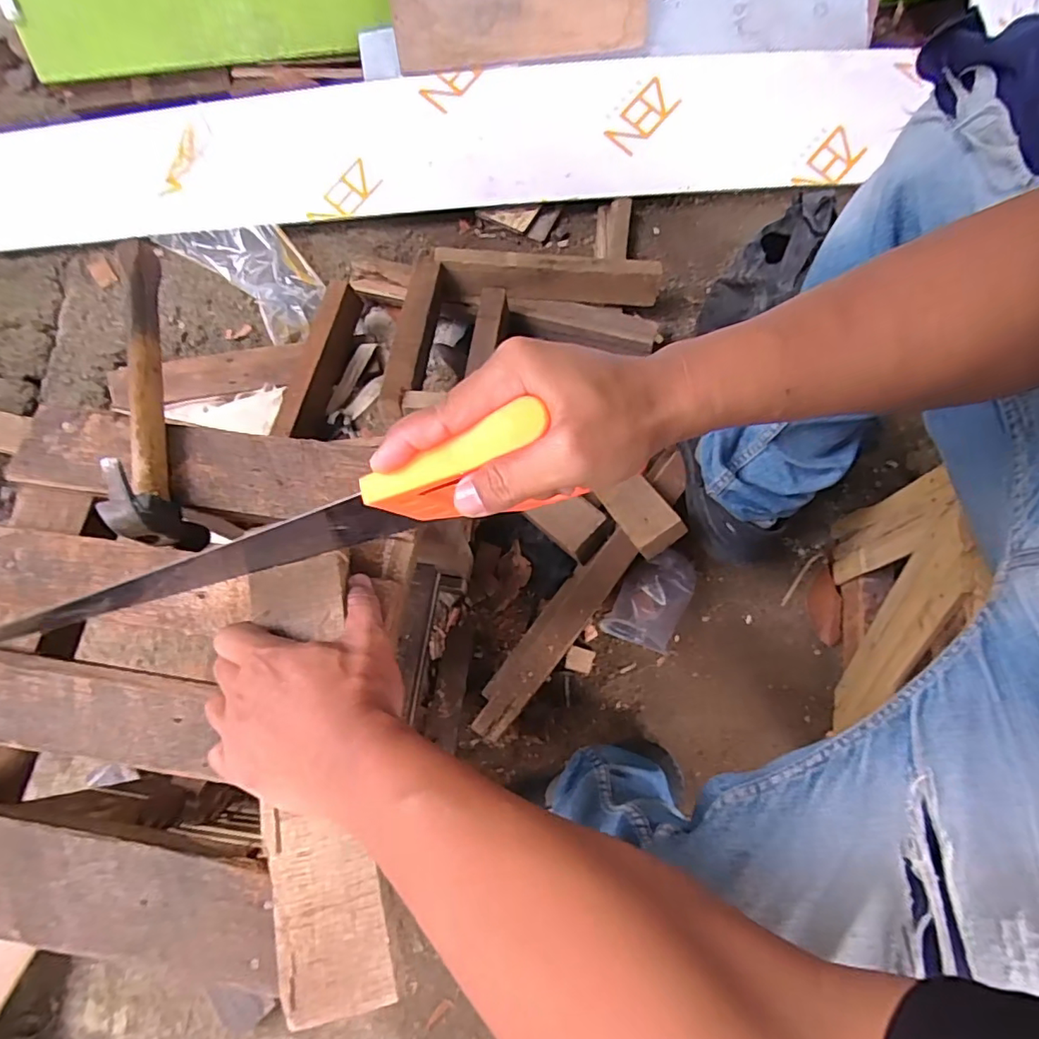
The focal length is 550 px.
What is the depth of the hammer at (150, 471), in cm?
41.5
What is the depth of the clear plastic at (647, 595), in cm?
72.6
